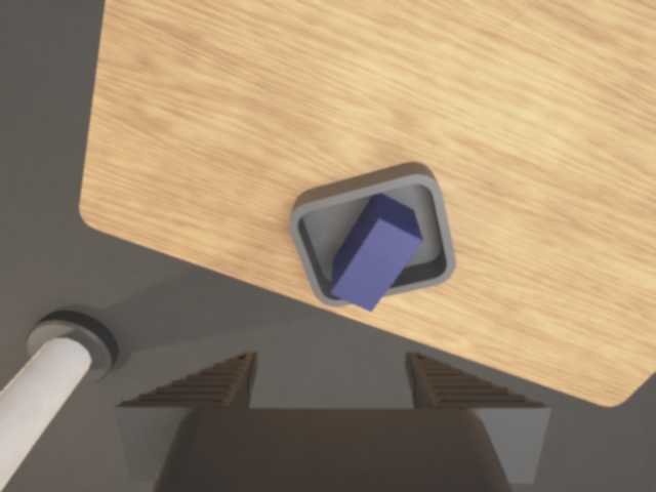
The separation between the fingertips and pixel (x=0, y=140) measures 37.2 cm.
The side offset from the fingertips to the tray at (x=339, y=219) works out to 0.8 cm right.
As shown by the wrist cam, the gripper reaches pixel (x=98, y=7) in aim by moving up.
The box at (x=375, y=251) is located 16.8 cm from the end effector's fingertips.
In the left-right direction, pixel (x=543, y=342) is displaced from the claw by 21.9 cm right.
